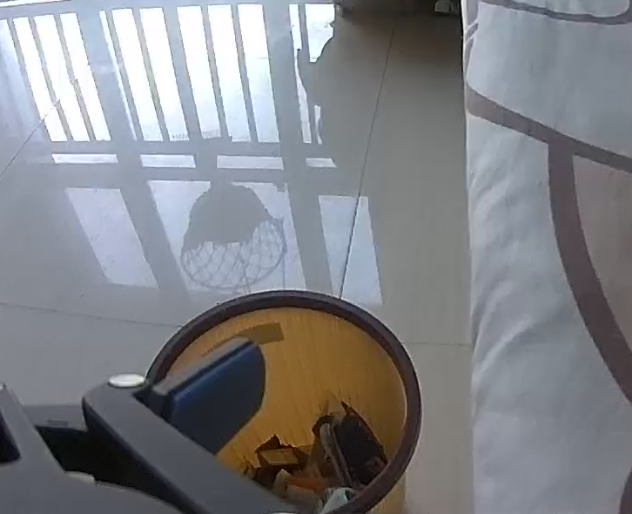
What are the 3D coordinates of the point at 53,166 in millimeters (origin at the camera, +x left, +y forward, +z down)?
(570, 1303, -173)

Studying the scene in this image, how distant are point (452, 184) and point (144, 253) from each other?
548 millimetres

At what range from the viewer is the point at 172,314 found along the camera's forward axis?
98.7 centimetres

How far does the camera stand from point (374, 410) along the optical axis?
2.232ft

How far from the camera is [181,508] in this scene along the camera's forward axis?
7.0 cm

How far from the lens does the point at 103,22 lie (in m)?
1.81

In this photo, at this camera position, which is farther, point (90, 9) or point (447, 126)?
point (90, 9)

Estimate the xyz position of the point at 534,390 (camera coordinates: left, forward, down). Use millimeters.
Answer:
(-70, 204, 46)

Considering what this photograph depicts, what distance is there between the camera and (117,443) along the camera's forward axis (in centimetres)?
8.1

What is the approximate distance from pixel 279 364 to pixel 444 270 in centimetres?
38.4

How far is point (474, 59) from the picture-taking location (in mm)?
368

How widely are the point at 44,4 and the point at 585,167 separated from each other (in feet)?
7.18

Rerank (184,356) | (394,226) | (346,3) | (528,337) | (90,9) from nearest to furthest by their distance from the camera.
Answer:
1. (528,337)
2. (184,356)
3. (394,226)
4. (346,3)
5. (90,9)

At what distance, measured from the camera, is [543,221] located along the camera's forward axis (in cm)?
25.1

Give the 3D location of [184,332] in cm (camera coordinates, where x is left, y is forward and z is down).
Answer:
(12.6, 60.8, 7.2)

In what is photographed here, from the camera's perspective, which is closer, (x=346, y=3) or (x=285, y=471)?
(x=285, y=471)

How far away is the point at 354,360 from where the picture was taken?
0.64 meters

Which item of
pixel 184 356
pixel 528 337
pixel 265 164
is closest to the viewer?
pixel 528 337

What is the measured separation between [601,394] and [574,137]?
14.2 centimetres

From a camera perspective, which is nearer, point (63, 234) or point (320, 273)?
point (320, 273)

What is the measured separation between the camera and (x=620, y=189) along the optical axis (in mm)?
257

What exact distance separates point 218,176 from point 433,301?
0.50 m

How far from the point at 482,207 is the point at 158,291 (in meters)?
0.82
